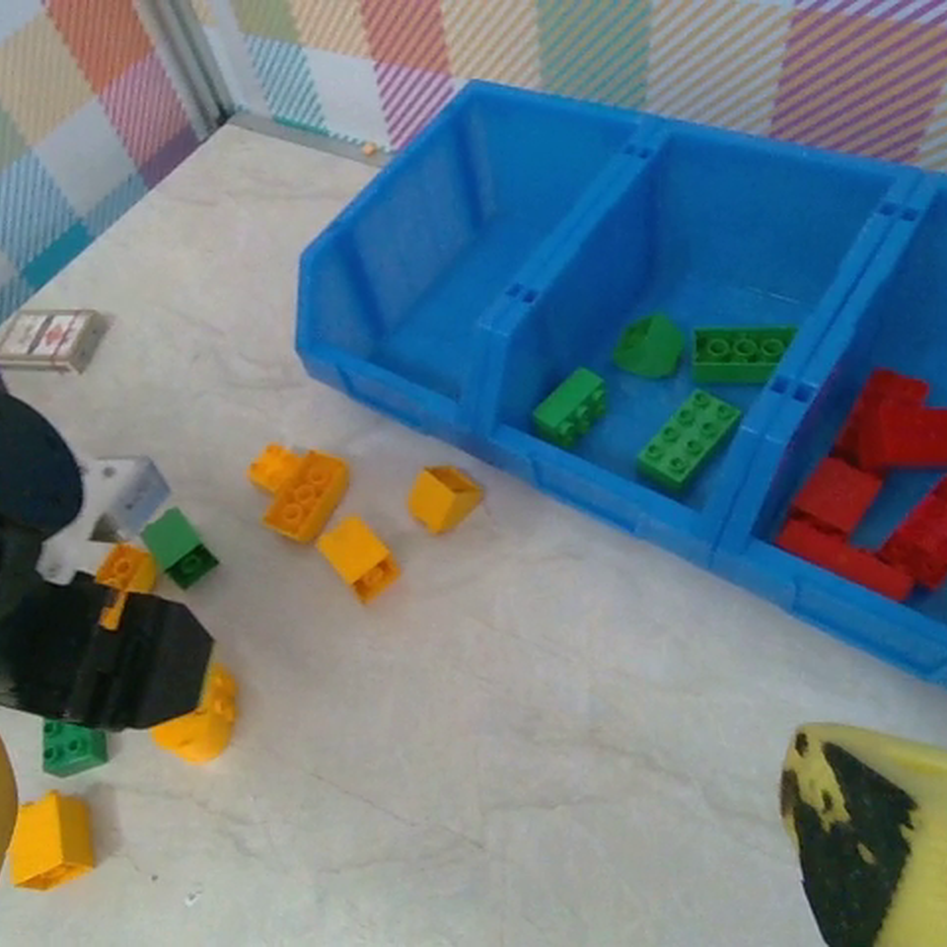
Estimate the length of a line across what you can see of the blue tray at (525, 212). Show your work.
Actual span ≈ 24.2 cm
Edge pixels: (640, 534), (827, 153)
Span in pixels = √((827 − 640)² + (534 − 153)²) = 424 px
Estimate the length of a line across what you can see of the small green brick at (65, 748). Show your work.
Actual span ≈ 3.5 cm
Edge pixels: (44, 748), (105, 748)
Span in pixels = 105 − 44 = 61 px
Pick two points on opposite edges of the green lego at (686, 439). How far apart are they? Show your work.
Actual span ≈ 3.3 cm
Edge pixels: (668, 423), (709, 459)
Span in pixels = √((709 − 668)² + (459 − 423)²) = 55 px
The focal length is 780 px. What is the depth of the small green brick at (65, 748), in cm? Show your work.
Depth = focal length × actual span / span in pixels = 780 × 3.5 / 61 = 44.8 cm
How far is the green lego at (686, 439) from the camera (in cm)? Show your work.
Depth = focal length × actual span / span in pixels = 780 × 3.3 / 55 = 46.8 cm
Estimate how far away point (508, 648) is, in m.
0.453
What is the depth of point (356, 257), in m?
0.535
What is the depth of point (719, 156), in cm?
47.3
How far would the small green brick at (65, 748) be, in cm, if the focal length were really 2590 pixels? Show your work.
Depth = focal length × actual span / span in pixels = 2590 × 3.5 / 61 = 148.6 cm
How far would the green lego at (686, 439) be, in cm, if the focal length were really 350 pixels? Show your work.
Depth = focal length × actual span / span in pixels = 350 × 3.3 / 55 = 21.0 cm
